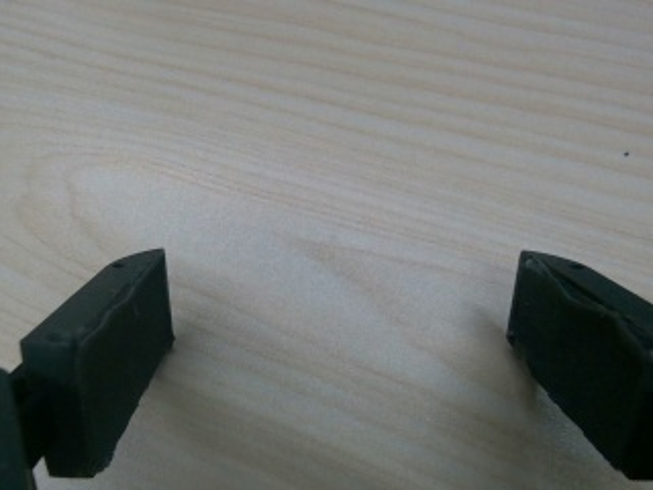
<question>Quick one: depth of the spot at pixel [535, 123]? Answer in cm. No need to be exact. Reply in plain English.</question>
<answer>Measured from the camera, the spot at pixel [535, 123] is 14 cm away.</answer>
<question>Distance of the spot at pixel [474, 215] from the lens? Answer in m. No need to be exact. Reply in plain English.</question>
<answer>In camera coordinates, the spot at pixel [474, 215] has a depth of 0.12 m.</answer>
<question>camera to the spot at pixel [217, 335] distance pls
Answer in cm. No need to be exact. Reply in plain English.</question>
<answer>The distance between the lens and the spot at pixel [217, 335] is 10 cm.</answer>
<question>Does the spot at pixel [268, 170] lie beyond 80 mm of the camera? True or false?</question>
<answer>true</answer>
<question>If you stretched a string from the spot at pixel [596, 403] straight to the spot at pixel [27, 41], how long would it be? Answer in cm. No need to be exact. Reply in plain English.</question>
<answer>Measured in 3D, the distance from the spot at pixel [596, 403] to the spot at pixel [27, 41] is 19 cm.</answer>
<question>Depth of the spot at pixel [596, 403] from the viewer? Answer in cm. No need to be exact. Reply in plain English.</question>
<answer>From the lens, the spot at pixel [596, 403] is about 7 cm away.</answer>
